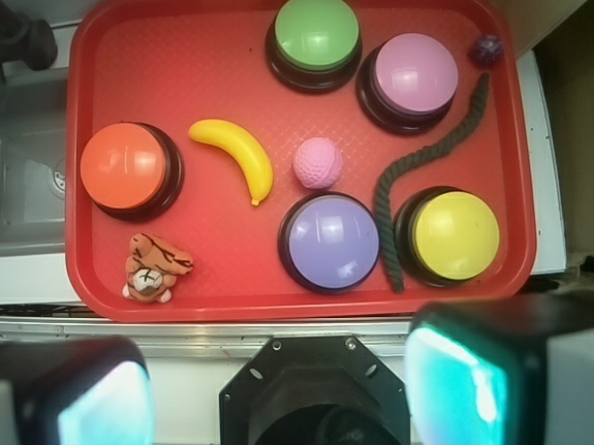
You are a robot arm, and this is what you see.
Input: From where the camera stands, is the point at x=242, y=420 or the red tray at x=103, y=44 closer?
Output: Pretty sure it's the point at x=242, y=420.
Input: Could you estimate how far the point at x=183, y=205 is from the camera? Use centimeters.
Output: Roughly 29.8 cm.
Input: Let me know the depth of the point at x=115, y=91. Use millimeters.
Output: Somewhere near 307 mm.
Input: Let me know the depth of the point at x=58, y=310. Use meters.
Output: That's 0.292 m.
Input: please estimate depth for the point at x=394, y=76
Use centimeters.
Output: That's 28.2 cm.
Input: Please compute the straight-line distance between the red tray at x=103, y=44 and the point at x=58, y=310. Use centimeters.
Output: Straight line: 25.5 cm.
